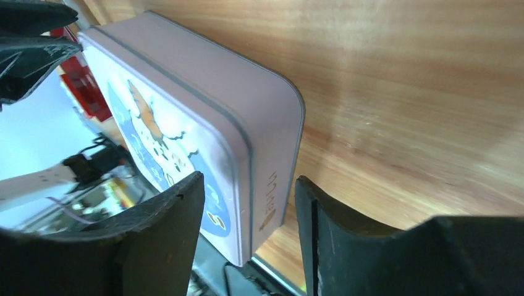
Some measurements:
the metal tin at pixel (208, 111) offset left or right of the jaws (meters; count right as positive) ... -0.02
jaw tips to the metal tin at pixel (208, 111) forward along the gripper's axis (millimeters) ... 20
